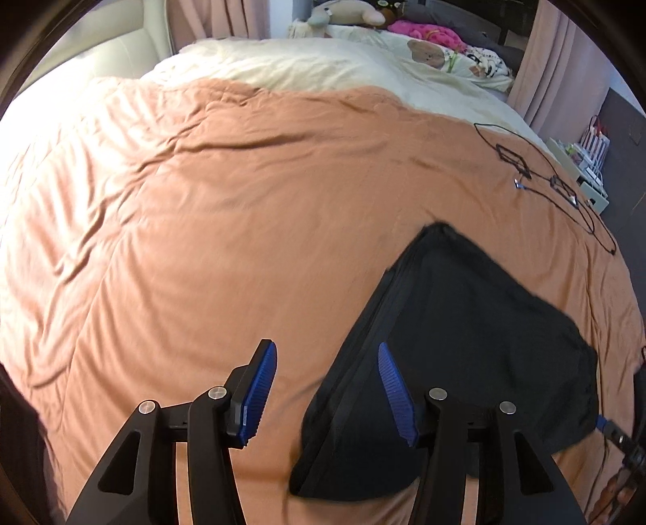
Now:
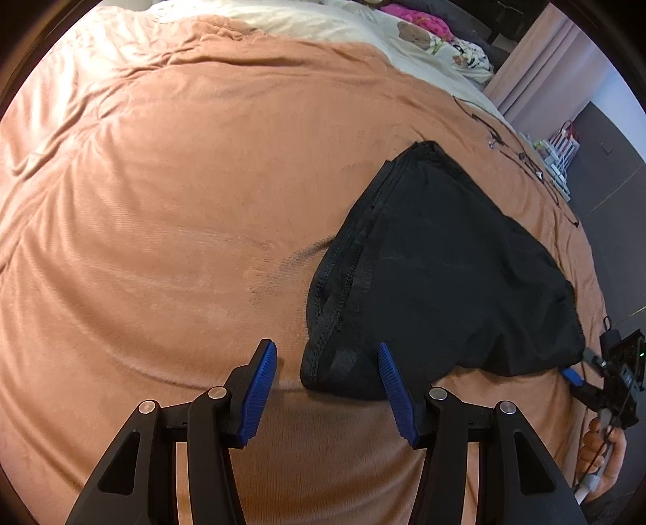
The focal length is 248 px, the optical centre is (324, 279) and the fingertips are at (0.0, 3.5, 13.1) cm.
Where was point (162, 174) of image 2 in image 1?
[182, 307]
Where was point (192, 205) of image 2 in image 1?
[210, 344]
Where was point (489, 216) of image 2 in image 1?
[499, 313]
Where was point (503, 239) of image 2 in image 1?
[510, 338]
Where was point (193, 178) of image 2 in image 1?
[207, 313]
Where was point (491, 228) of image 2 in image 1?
[499, 327]
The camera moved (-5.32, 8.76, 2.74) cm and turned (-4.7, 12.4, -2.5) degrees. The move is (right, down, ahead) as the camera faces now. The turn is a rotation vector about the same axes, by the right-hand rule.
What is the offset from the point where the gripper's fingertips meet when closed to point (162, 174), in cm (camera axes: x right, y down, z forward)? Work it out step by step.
In image 1: (182, 307)
Lens distortion: too large to triangulate
Estimated depth ~ 14.5 cm
Right of the camera ~ -12.2 cm
Down from the camera ~ -7.9 cm
Offset = (right, down, depth) - fingertips = (-12.2, -7.9, 14.5) - (0.0, 3.5, 13.1) = (-12.2, -11.4, 1.4) cm
Between the fingers? no
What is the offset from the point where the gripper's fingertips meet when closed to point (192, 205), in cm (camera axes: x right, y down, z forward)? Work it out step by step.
In image 1: (210, 344)
Lens distortion: too large to triangulate
Estimated depth ~ 14.3 cm
Right of the camera ~ -8.8 cm
Down from the camera ~ -4.9 cm
Offset = (right, down, depth) - fingertips = (-8.8, -4.9, 14.3) - (0.0, 3.5, 13.1) = (-8.8, -8.4, 1.2) cm
Between the fingers? no
